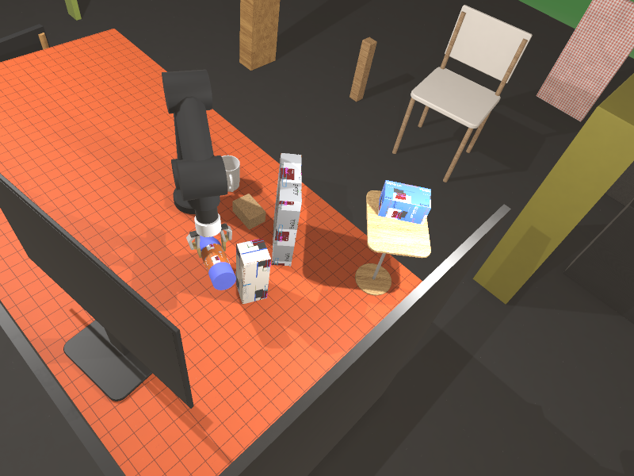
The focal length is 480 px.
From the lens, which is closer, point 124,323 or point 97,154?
point 124,323

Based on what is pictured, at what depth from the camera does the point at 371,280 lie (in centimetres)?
145.6

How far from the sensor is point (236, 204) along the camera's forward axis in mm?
1513

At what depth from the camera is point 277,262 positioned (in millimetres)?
1438

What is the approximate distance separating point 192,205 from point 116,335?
33.9cm

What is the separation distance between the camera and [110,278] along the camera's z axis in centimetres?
79.3

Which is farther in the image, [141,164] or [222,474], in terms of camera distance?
[141,164]

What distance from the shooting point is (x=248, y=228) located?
4.975ft

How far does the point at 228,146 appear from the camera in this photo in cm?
174.5

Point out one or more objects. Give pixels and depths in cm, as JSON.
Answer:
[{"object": "monitor", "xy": [101, 304], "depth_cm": 96.0}, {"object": "box", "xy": [249, 211], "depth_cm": 150.2}]

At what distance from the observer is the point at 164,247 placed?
4.705ft

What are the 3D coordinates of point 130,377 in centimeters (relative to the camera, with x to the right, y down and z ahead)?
(-46.1, 34.3, 117.3)

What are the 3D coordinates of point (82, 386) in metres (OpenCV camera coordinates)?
(-0.570, 0.361, 1.153)

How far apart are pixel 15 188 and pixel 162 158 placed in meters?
0.815

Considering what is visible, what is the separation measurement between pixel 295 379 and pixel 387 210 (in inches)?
19.66

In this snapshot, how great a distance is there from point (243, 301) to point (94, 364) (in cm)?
40.4

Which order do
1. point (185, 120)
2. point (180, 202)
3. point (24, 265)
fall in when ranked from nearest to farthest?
1. point (185, 120)
2. point (24, 265)
3. point (180, 202)

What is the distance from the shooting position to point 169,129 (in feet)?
5.759
